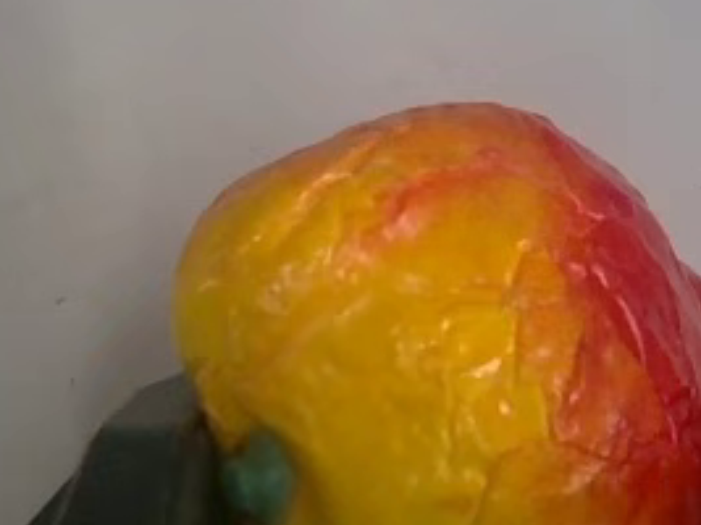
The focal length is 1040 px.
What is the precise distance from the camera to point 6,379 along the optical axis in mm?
114

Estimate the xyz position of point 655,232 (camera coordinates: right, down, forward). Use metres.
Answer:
(0.026, -0.003, 0.086)

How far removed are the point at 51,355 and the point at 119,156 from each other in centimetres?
2.7

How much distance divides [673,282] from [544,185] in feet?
0.046

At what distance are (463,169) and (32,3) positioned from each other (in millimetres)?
76

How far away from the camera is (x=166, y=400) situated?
3.31 inches

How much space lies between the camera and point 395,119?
0.283 ft

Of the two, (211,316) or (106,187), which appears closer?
(211,316)

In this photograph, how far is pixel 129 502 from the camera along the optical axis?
0.228ft

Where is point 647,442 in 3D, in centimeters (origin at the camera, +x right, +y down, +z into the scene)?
(2.2, 1.3, 7.4)

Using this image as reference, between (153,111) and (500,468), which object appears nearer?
(500,468)

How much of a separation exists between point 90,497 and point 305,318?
19 millimetres

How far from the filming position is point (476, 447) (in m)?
0.071

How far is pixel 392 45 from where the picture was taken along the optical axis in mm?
147

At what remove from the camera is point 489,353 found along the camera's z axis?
0.071m

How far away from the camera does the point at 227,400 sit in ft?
0.257

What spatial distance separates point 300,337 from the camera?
75 millimetres

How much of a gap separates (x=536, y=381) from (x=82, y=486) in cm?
3.2

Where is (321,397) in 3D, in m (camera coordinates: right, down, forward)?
(-0.002, 0.010, 0.074)

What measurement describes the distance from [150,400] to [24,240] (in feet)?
0.146
